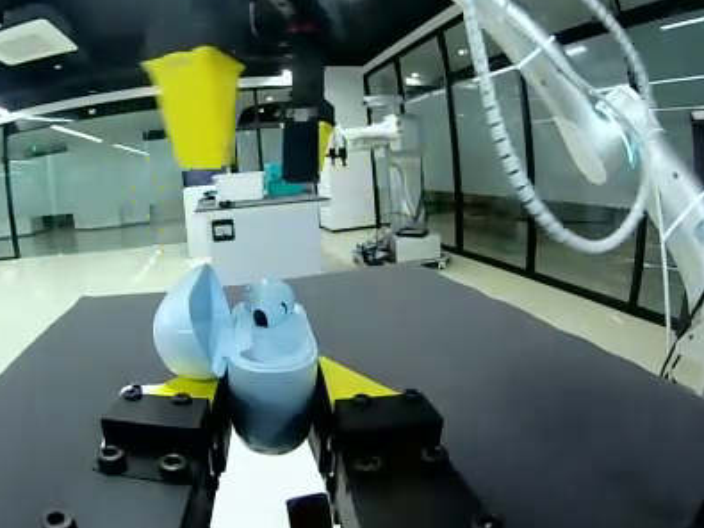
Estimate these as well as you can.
[INFO] camera range to the case near (x=250, y=366): 0.09 m
[INFO] nearer item, the spot at pixel (x=27, y=188) vs the spot at pixel (x=255, y=395): the spot at pixel (x=255, y=395)
[INFO] nearer to lens (the spot at pixel (x=70, y=341) / the spot at pixel (x=442, y=99)): the spot at pixel (x=70, y=341)
[INFO] the spot at pixel (x=114, y=91) to the case near (x=250, y=366) straight line: 5.32 m
[INFO] sensor-to-spot at pixel (x=31, y=136) distance: 3.48 m
[INFO] depth at the spot at pixel (x=476, y=132): 3.22 m
[INFO] lens-to-spot at pixel (x=114, y=91) distance: 3.83 m
